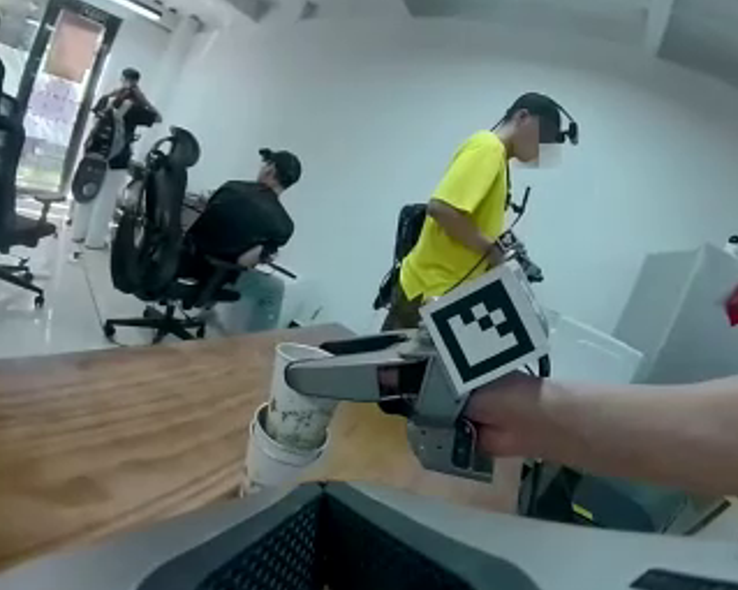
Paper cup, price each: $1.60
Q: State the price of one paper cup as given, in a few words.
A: $1.60 each
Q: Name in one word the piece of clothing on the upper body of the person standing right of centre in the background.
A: Shirt
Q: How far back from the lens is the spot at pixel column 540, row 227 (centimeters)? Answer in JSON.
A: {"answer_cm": 192.4}
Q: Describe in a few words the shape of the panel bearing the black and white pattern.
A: Flat and square
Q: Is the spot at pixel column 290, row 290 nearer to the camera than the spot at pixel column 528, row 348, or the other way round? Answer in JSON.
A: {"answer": "spot at pixel column 528, row 348"}
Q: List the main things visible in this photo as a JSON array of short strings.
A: ["people", "office chairs", "wooden table", "cups", "gripper", "black and white marker"]
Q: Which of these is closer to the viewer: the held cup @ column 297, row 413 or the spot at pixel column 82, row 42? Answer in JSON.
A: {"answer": "held cup @ column 297, row 413"}
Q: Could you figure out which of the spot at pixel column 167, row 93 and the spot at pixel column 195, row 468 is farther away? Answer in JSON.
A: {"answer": "spot at pixel column 167, row 93"}
